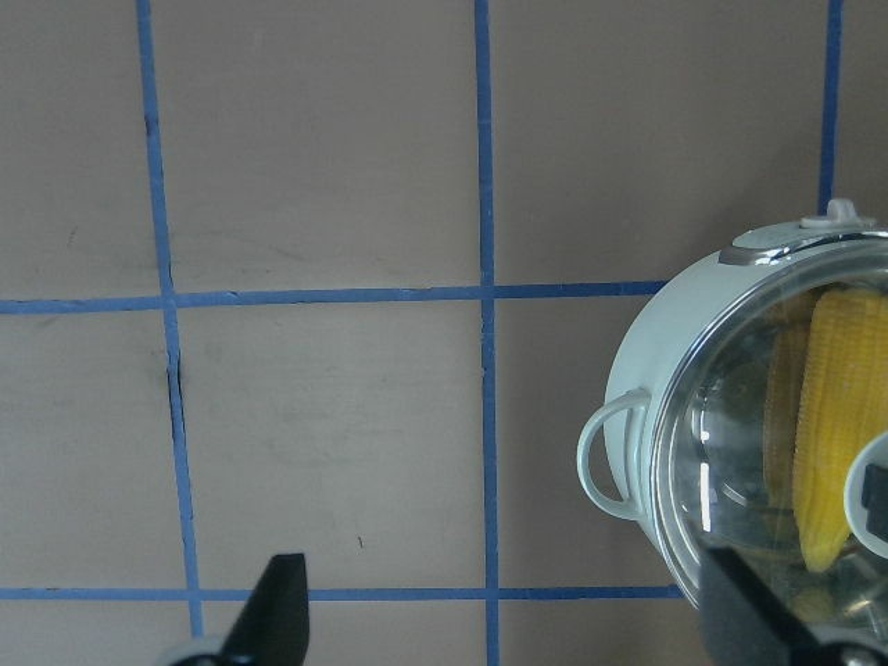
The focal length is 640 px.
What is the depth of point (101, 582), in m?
0.519
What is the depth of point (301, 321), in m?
0.482
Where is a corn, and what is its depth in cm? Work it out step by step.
Position in the image: (842, 408)
Edges: (823, 571), (860, 289)
Size in the image = √((860 − 823)² + (571 − 289)²) = 284 px
Actual size ≈ 18.1 cm
Depth = focal length × actual size ÷ size in the image = 640 × 18.1 ÷ 284 = 40.8 cm
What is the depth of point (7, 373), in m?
0.497
